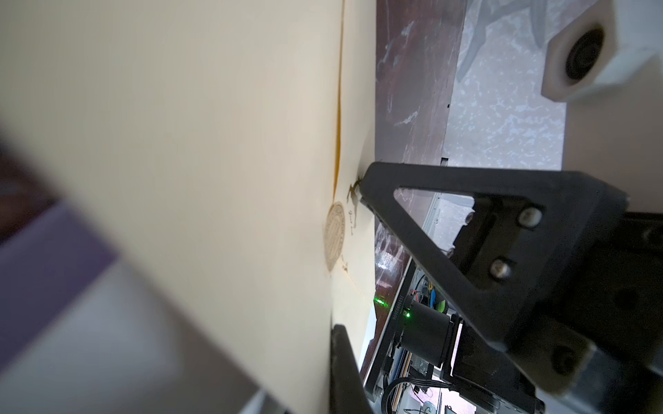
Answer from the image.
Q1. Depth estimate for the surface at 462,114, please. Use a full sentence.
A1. The photo places the surface at 462,114 at a depth of 422 millimeters.

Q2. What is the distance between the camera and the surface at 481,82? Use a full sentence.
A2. In camera coordinates, the surface at 481,82 has a depth of 378 millimeters.

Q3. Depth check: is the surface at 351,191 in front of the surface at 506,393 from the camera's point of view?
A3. Yes.

